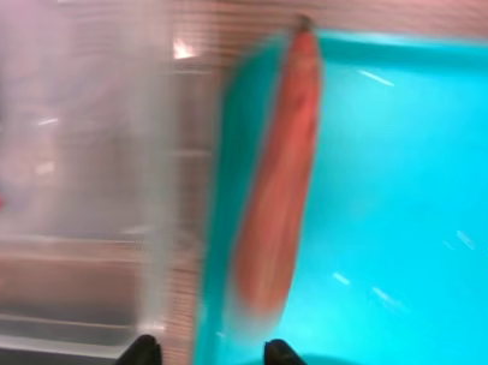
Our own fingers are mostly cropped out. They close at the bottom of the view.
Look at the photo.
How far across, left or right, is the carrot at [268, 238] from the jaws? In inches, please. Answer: right by 1.4 inches
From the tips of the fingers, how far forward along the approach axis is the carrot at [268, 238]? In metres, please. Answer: approx. 0.144 metres
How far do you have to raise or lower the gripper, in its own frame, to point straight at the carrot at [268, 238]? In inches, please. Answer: down by 1.9 inches
